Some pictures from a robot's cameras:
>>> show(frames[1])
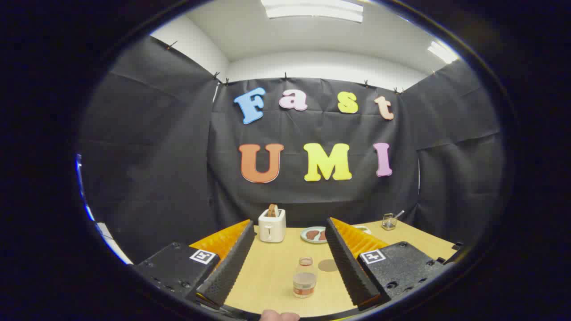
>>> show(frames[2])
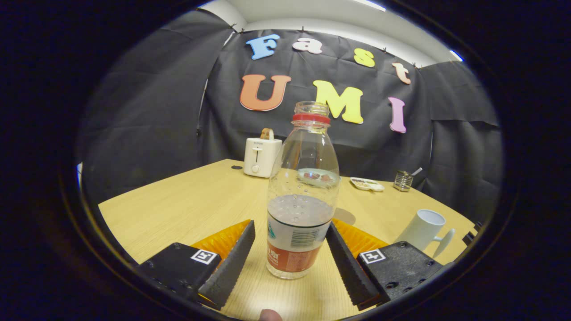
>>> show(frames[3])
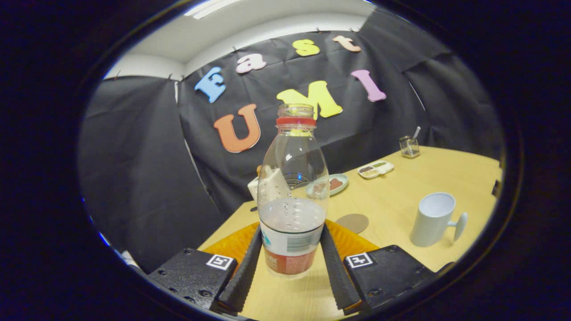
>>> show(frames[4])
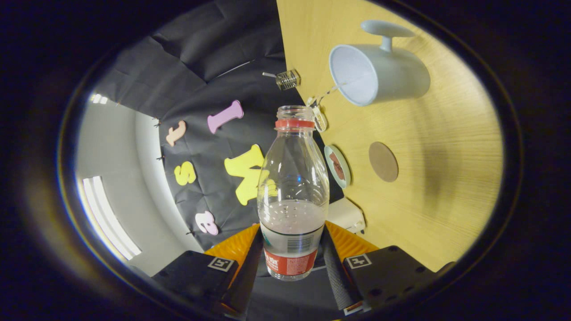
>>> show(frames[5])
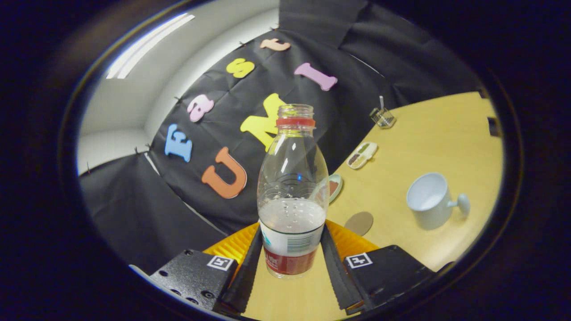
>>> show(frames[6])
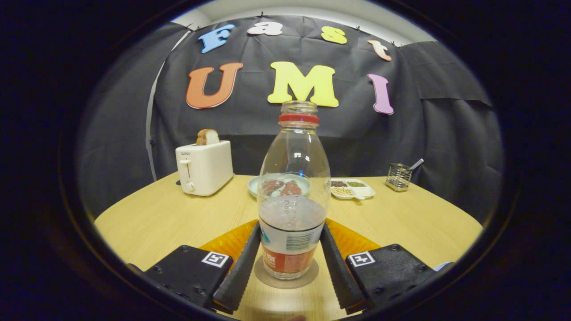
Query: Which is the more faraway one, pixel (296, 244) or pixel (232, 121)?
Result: Pixel (232, 121).
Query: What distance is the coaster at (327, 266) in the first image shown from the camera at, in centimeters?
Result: 41.7cm.
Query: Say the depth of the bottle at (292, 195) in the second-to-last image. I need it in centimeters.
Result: 10.1cm.
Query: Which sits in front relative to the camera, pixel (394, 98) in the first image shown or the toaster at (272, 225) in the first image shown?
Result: The toaster at (272, 225) in the first image shown.
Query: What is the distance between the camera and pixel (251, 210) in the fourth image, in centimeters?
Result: 89.1cm.
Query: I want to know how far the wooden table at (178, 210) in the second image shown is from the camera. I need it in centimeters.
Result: 24.3cm.
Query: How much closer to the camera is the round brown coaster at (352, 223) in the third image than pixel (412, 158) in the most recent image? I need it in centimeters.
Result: 40.9cm.
